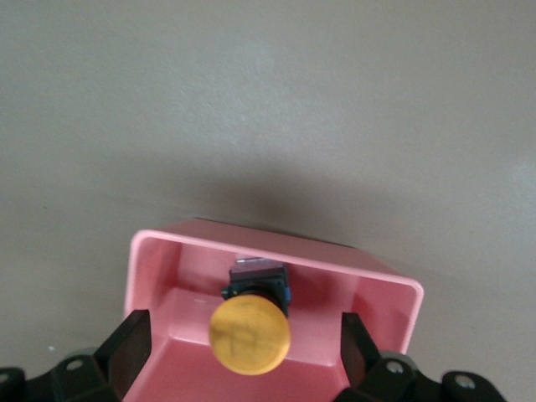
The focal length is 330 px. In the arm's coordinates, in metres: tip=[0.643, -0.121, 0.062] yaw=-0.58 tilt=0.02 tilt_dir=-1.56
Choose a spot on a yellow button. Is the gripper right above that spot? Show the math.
Yellow button: pixel (249, 335)
Spot straight below the gripper: (248, 320)
Error right in the picture ~ 0.001 m
Error up in the picture ~ 0.001 m
Picture right, in the arm's axes = (cos(yaw), sin(yaw)) = (cos(-0.58), sin(-0.58)) = (0.836, -0.548)
Picture up, in the arm's axes = (-sin(yaw), cos(yaw)) = (0.548, 0.836)
Move = error right * picture right + error up * picture up = 0.001 * (0.836, -0.548) + 0.001 * (0.548, 0.836) = (0.001, 0.000) m
Goal = tip + move = (0.643, -0.121) + (0.001, 0.000) = (0.644, -0.121) m
Distance to move = sqrt(0.001**2 + 0.000**2) = 0.001 m
Lined up (within 0.02 m)? 0.001 < 0.02, so yes
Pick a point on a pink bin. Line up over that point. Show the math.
Pink bin: pixel (151, 275)
Spot straight below the gripper: (248, 320)
Error right in the picture ~ -0.054 m
Error up in the picture ~ 0.018 m
Picture right, in the arm's axes = (cos(yaw), sin(yaw)) = (cos(-0.58), sin(-0.58)) = (0.836, -0.548)
Picture up, in the arm's axes = (-sin(yaw), cos(yaw)) = (0.548, 0.836)
Move = error right * picture right + error up * picture up = -0.054 * (0.836, -0.548) + 0.018 * (0.548, 0.836) = (-0.035, 0.045) m
Goal = tip + move = (0.643, -0.121) + (-0.035, 0.045) = (0.608, -0.076) m
Distance to move = sqrt((-0.035)**2 + 0.045**2) = 0.057 m
Lined up before the move (within 0.02 m)? 0.057 >= 0.02, so no
